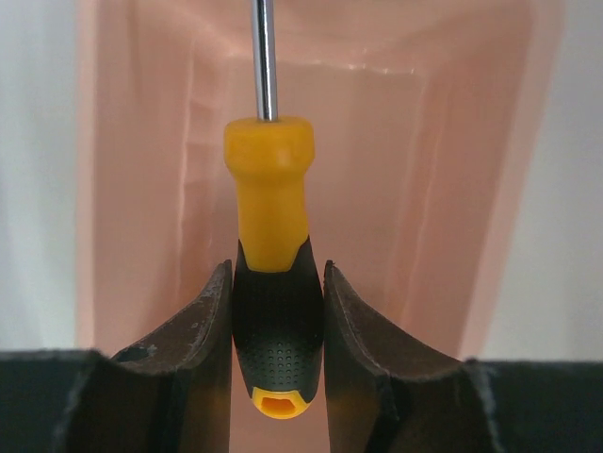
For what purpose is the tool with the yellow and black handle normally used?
Turning screws
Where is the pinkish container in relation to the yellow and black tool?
The pinkish container is beneath the yellow and black tool.
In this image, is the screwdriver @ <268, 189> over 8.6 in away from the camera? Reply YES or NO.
NO.
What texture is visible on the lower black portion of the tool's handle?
A pattern of small dots
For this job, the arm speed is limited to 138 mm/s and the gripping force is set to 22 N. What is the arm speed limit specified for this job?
138 mm/s
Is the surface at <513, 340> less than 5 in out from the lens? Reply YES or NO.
NO.
